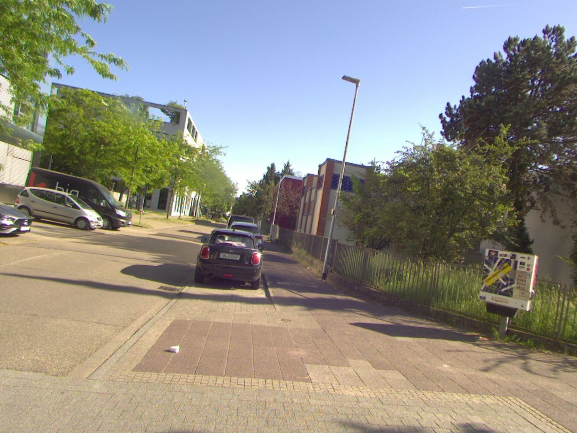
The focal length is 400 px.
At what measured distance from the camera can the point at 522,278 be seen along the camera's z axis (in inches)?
290

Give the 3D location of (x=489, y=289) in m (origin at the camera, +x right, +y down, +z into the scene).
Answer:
(4.03, 1.41, 7.76)

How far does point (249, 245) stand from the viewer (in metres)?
10.7

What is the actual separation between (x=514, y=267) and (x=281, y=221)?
5144 cm

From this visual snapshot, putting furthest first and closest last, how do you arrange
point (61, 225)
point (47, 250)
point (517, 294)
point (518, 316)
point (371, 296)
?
point (61, 225) → point (47, 250) → point (371, 296) → point (518, 316) → point (517, 294)

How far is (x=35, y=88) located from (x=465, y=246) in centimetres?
1499

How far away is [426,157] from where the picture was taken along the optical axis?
49.1 feet

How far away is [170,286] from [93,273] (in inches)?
68.7

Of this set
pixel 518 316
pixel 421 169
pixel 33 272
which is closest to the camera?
pixel 518 316

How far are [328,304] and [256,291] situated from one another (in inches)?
82.9

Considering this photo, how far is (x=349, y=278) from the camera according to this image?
40.3ft

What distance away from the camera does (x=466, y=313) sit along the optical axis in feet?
28.2

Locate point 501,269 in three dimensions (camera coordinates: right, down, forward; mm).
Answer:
(4204, 1011, 7664)

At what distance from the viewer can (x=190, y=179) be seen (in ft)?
152

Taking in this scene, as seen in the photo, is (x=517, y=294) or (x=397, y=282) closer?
(x=517, y=294)

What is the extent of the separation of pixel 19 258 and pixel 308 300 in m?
7.07

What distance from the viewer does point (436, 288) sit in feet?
32.1

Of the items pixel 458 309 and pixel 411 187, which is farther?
pixel 411 187

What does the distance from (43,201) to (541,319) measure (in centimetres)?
2081

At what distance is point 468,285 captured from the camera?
32.4 ft

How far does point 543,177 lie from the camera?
25.6 metres

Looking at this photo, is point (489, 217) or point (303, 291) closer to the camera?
point (303, 291)

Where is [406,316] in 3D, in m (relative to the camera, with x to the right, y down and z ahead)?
(2.66, 2.17, 8.78)
